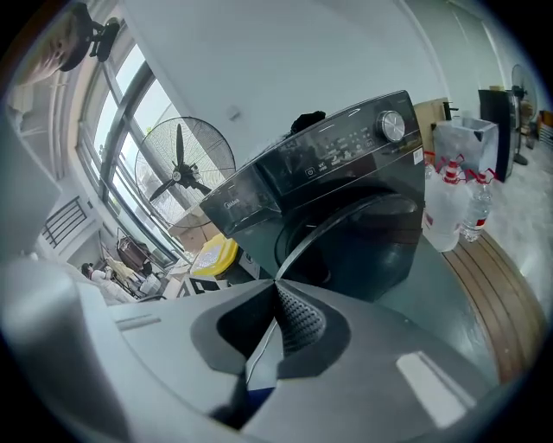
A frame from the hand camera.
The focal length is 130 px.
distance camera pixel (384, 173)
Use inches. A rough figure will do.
I'd say 9 in.
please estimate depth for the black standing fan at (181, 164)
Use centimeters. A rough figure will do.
About 74 cm.
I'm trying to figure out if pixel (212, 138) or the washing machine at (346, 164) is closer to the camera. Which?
Closer: the washing machine at (346, 164)
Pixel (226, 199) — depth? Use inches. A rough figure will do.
Roughly 12 in from the viewpoint.
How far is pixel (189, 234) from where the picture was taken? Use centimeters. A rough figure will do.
About 127 cm from the camera.
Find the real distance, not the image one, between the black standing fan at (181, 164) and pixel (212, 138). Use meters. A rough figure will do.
Somewhere around 0.27 m.
